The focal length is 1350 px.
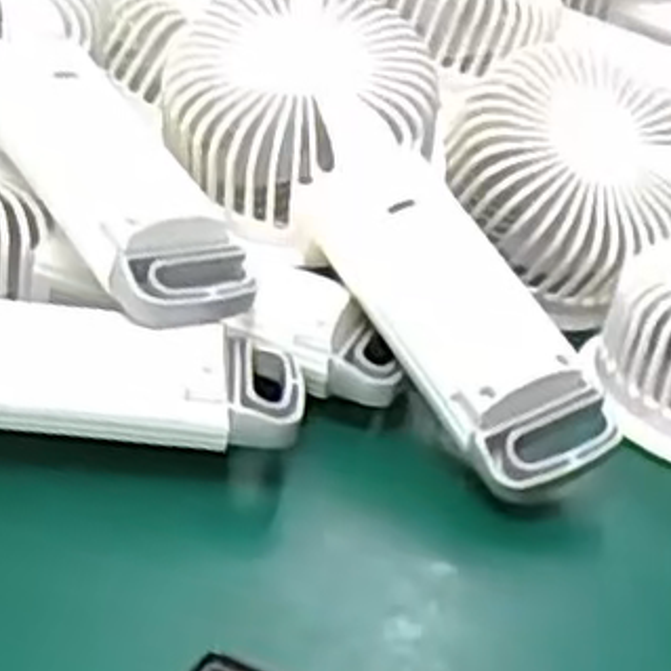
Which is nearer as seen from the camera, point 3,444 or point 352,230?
point 3,444

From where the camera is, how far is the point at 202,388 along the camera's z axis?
324 millimetres

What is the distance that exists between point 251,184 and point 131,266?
0.196 feet

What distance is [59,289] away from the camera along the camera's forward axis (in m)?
0.37

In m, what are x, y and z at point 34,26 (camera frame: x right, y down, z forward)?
(-0.085, -0.087, 0.385)

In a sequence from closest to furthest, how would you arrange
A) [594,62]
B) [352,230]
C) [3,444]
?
[3,444]
[352,230]
[594,62]

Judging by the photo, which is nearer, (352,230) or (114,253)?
(114,253)

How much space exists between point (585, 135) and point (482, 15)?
0.242ft

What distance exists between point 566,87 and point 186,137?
0.12 meters

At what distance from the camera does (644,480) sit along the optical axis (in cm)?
36.6

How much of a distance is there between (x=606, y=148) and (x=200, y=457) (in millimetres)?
164

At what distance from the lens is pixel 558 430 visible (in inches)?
13.59

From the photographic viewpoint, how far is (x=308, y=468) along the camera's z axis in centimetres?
34.6

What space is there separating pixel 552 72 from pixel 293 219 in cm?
9.8

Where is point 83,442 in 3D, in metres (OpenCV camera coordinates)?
(-0.062, 0.026, 0.330)

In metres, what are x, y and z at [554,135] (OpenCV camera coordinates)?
(0.065, -0.060, 0.410)

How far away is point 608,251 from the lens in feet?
1.33

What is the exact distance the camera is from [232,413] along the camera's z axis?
0.33m

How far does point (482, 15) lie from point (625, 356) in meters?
0.14

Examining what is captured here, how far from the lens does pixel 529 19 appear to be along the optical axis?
453 millimetres

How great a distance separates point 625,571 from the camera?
1.089ft

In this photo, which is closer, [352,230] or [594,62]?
[352,230]

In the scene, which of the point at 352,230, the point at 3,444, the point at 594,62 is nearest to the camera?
the point at 3,444
